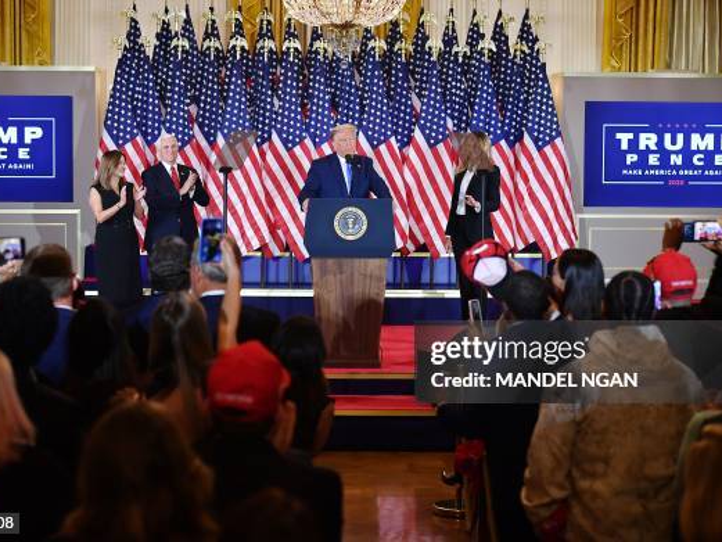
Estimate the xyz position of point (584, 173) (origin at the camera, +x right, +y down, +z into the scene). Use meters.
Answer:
(2.15, -0.94, 11.95)

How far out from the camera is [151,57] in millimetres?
12221

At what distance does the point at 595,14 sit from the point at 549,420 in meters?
9.94

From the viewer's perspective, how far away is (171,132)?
11.5 m

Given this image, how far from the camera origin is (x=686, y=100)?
11872mm

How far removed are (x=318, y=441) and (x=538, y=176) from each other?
763cm

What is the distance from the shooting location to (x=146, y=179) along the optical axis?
9829mm

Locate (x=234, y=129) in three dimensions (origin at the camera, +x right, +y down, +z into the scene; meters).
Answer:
(-1.17, -1.32, 11.46)

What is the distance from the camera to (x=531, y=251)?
1177 cm

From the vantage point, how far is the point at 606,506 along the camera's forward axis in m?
3.62

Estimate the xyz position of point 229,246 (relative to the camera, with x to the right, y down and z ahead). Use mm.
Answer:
(-485, -92, 4543)

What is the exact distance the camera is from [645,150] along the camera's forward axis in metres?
11.9

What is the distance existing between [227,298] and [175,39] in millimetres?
7956

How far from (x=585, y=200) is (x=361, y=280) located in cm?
478

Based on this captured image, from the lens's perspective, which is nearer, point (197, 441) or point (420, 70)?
point (197, 441)

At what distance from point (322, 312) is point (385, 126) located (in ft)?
13.6

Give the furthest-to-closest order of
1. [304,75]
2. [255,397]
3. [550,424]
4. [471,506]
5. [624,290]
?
[304,75] > [471,506] > [624,290] > [550,424] > [255,397]

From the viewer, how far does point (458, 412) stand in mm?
4820

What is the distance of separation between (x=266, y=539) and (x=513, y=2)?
37.5 ft

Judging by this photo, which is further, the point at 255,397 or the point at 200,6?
the point at 200,6

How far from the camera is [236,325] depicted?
4410mm

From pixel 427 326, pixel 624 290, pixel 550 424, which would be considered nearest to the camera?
pixel 550 424

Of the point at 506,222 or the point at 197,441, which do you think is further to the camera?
the point at 506,222
